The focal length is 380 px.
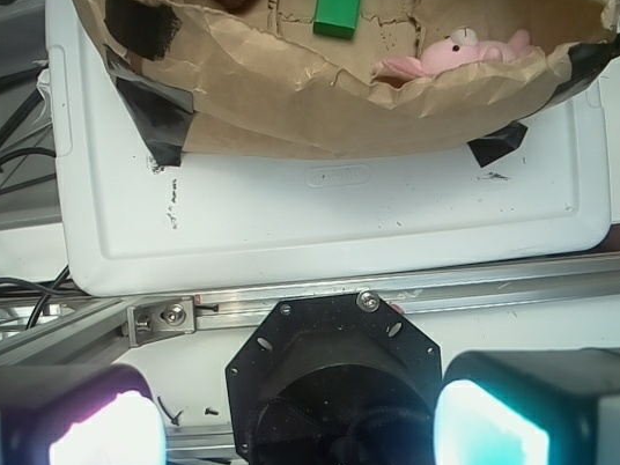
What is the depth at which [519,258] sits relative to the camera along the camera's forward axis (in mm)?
294

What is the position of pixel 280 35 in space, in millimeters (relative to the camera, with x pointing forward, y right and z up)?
(278, -21, 143)

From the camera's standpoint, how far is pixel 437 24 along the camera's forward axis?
28.1 centimetres

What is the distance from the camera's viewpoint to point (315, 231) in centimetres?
28.2

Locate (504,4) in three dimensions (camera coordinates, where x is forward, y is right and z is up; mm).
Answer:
(274, 141, 165)

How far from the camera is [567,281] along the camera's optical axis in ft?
0.977

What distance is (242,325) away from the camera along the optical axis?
0.935 ft

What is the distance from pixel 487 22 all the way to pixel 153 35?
23.9 centimetres

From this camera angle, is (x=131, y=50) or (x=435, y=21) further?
(x=435, y=21)

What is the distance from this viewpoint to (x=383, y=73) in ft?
0.895

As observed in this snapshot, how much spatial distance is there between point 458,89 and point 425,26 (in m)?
0.145

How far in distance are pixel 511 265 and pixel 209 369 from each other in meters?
0.247

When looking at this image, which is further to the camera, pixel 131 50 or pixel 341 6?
pixel 341 6

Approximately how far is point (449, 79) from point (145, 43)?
0.135 metres

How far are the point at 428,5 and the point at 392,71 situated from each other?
63 millimetres

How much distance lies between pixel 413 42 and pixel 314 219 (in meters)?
0.147

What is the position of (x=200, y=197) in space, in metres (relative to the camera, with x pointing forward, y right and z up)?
(0.279, -0.080, 0.026)

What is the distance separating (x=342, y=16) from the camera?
0.272 meters

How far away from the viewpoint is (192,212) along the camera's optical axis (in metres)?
0.278

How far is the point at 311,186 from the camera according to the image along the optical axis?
284 mm

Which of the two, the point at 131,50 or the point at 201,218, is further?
the point at 201,218
